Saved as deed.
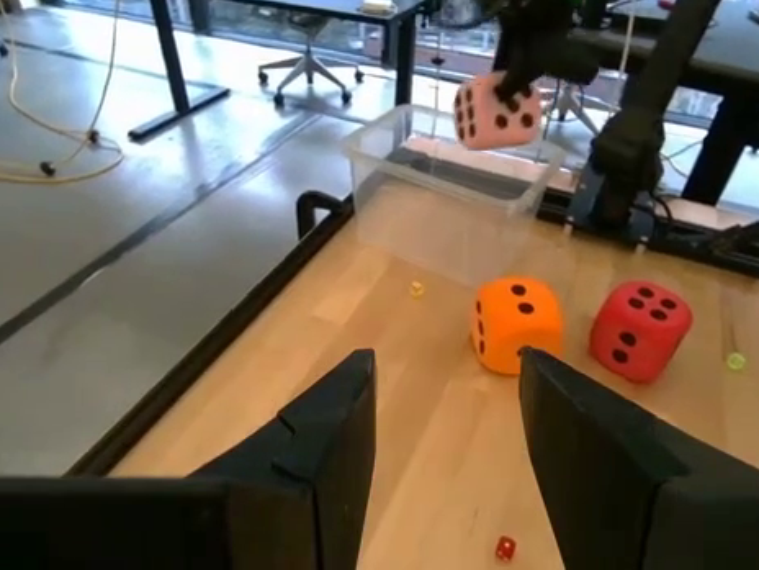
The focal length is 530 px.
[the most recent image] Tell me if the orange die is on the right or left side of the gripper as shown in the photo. right
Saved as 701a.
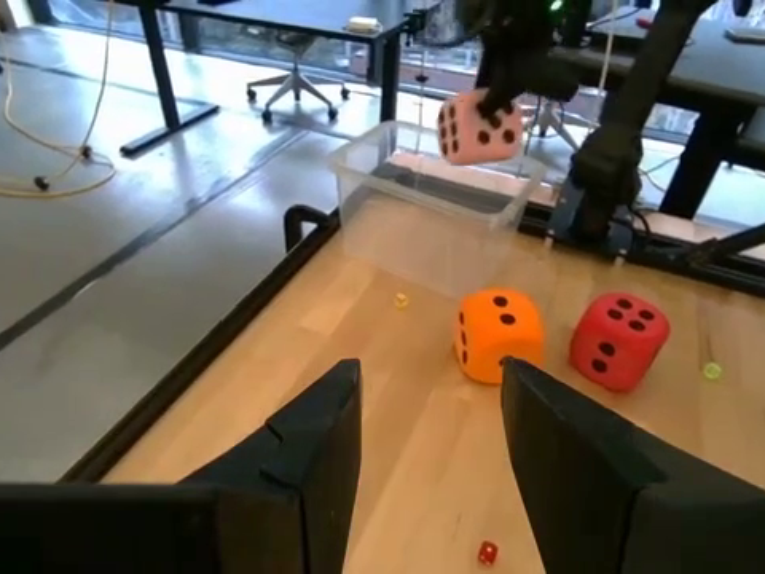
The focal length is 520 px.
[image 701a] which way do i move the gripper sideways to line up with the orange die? right
